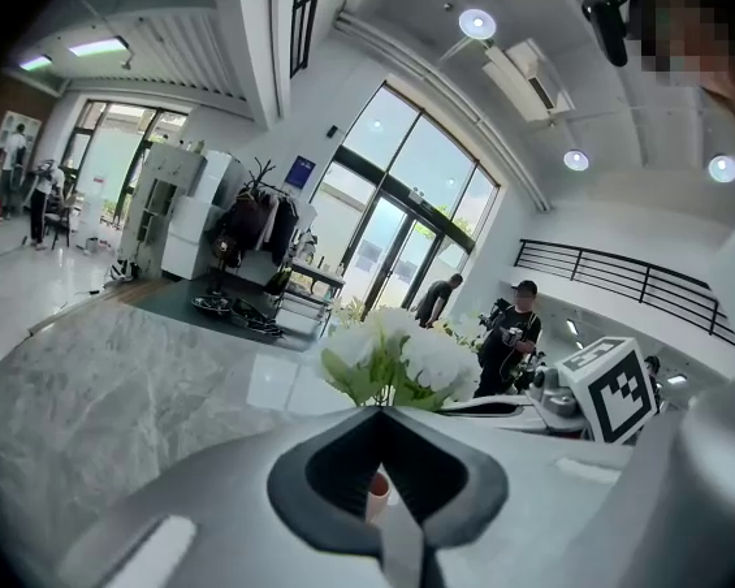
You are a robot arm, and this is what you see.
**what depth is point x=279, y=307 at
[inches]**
It's 97.3in away.

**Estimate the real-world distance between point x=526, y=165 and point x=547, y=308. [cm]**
I get 364.8cm.

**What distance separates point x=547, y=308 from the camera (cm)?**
Close to 404.9cm.

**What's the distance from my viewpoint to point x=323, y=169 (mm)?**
Point x=323, y=169 sits about 2706mm away.

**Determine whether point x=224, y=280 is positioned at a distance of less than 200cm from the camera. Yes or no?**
No.

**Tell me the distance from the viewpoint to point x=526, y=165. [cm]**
Around 341.7cm.

